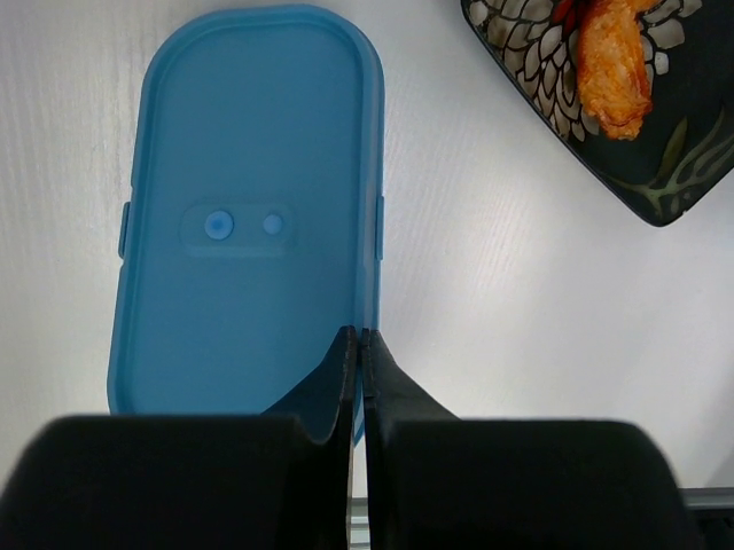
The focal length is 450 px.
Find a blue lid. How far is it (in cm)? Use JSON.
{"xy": [250, 240], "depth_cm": 17.0}
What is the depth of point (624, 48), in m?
0.205
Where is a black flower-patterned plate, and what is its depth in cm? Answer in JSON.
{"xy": [663, 171], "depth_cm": 25.8}
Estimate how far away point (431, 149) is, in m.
0.238
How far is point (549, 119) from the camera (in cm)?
21.8
